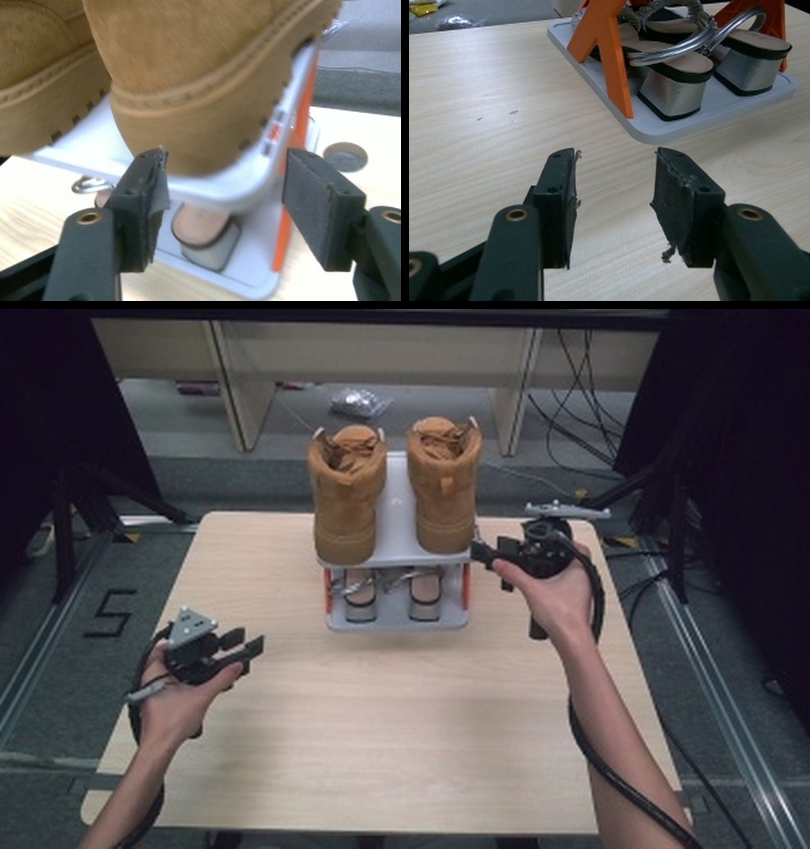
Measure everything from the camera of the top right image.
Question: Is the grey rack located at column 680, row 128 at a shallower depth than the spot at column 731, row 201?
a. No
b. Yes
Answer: a

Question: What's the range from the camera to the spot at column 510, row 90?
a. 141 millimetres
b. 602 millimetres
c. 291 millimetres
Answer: c

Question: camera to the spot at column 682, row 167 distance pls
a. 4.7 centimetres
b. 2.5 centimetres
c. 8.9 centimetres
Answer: c

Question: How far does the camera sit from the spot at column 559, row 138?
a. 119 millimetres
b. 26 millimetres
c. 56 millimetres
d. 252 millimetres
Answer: d

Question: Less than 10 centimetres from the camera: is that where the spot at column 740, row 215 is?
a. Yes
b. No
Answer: a

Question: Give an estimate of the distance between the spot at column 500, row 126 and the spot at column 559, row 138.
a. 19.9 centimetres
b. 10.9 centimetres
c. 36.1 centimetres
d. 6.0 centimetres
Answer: d

